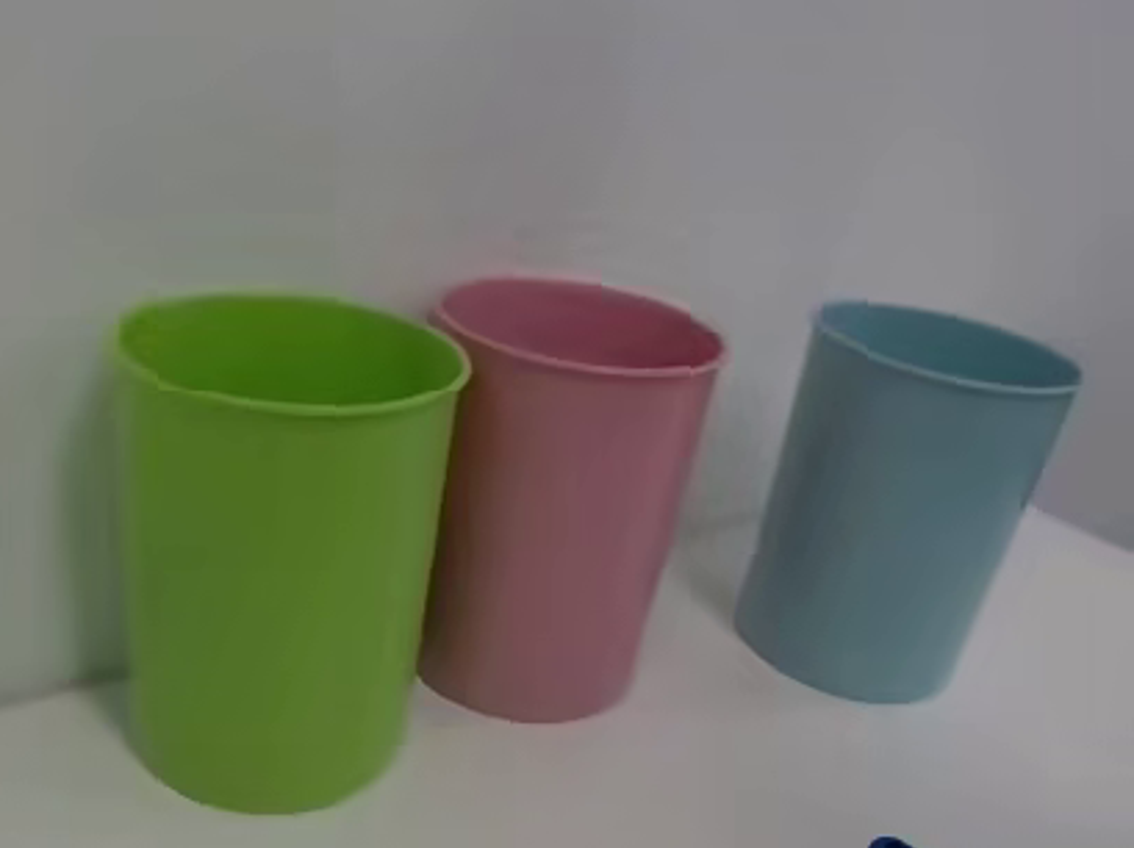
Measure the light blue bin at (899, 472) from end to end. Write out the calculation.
Real span ≈ 26.5 cm
Endpoints: (834, 690), (958, 317)
Apparent span = √((958 − 834)² + (690 − 317)²) = 393 px
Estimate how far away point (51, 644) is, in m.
0.604
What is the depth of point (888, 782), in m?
0.636
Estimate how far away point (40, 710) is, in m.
0.599
